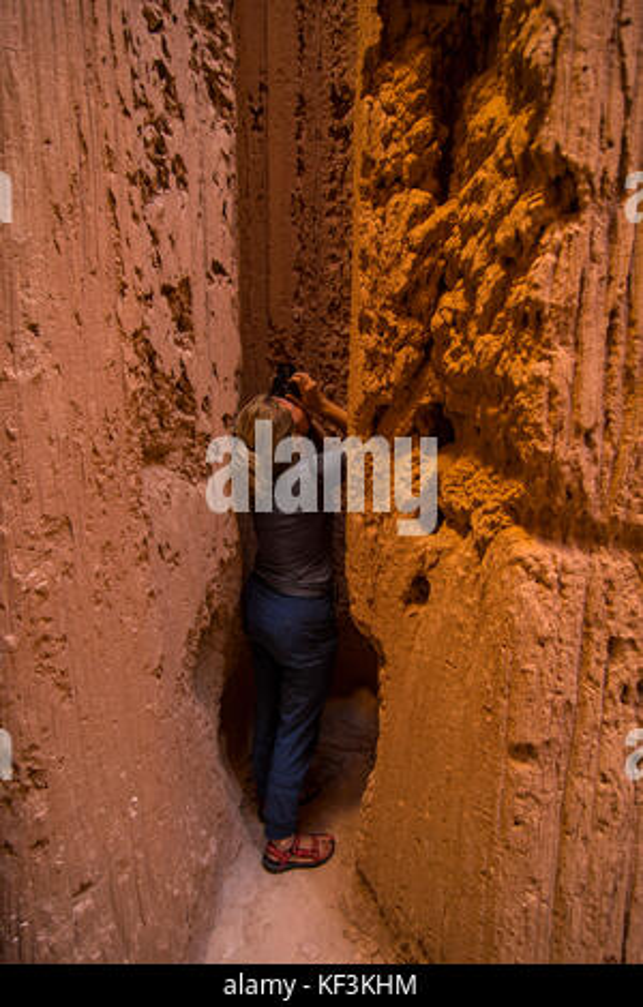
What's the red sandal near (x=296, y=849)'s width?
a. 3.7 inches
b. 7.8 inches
a

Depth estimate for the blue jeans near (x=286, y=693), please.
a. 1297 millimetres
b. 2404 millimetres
b

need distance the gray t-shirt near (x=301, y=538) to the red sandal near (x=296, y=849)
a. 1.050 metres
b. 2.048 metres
a

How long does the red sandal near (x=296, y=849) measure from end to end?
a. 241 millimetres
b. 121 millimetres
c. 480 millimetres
a

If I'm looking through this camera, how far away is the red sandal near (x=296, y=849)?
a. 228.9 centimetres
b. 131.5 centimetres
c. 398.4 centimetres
a

